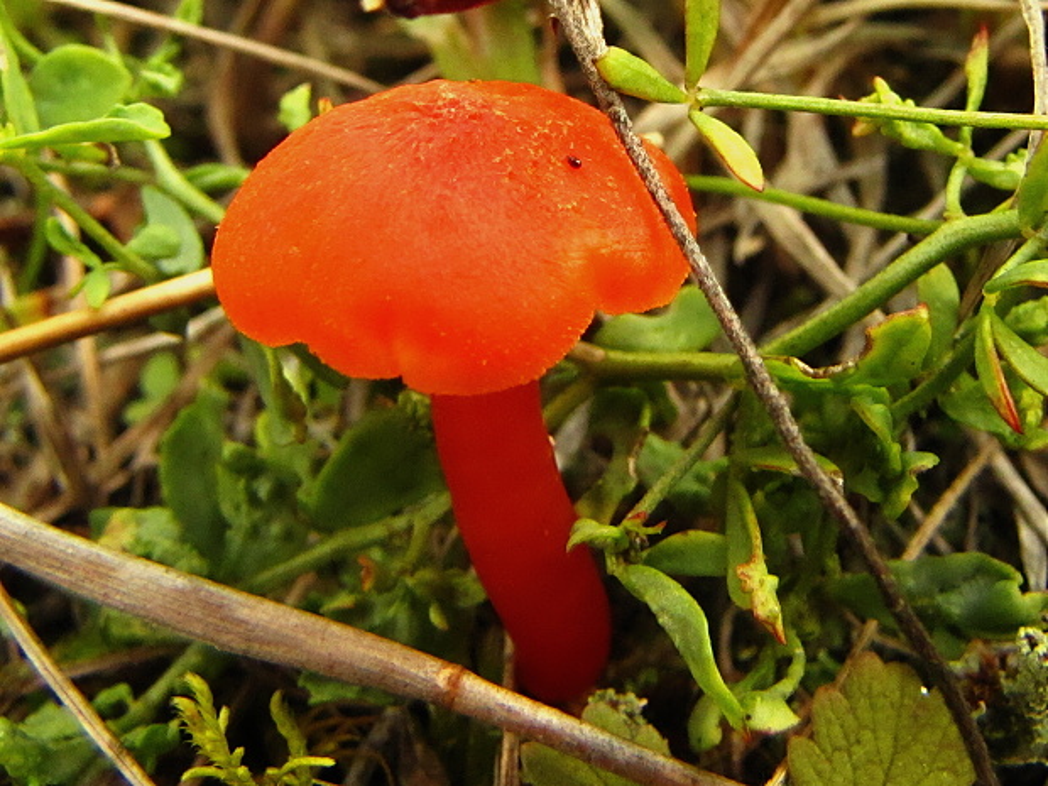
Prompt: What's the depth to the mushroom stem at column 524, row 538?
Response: It's roughly 10.7 cm from the lens.

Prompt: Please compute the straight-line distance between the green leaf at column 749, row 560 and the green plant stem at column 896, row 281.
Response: Somewhere around 2.0 cm.

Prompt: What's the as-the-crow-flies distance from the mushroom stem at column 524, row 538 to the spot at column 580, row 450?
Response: It comes to 1.9 cm.

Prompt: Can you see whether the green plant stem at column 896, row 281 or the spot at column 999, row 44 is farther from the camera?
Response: The spot at column 999, row 44 is deeper.

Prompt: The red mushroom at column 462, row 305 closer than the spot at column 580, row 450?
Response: yep

